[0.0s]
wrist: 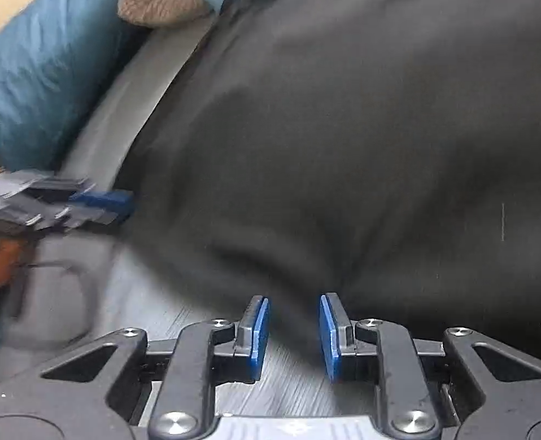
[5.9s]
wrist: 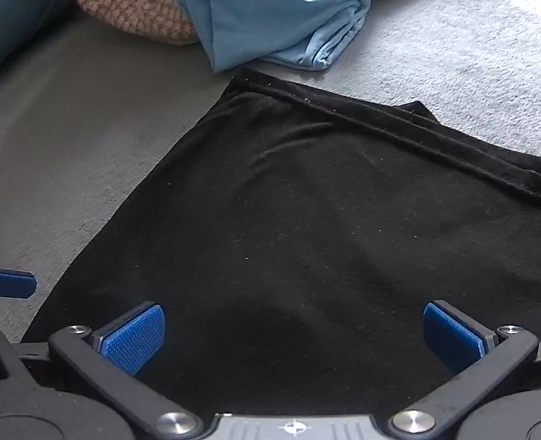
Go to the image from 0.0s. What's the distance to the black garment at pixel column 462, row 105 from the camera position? 15.2 cm.
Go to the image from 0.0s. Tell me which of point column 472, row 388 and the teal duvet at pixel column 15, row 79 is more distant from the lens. The teal duvet at pixel column 15, row 79.
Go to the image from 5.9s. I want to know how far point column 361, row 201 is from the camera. 23.3 cm.
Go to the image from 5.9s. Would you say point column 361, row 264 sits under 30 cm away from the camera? Yes.
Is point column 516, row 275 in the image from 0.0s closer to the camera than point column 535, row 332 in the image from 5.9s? Yes.
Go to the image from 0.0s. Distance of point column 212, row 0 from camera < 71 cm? Yes.
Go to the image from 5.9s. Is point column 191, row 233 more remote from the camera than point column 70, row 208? No.
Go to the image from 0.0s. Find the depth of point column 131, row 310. 30.8 cm.
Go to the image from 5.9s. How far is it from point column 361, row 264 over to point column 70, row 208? 22.4 cm.
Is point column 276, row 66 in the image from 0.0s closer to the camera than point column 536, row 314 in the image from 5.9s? No.
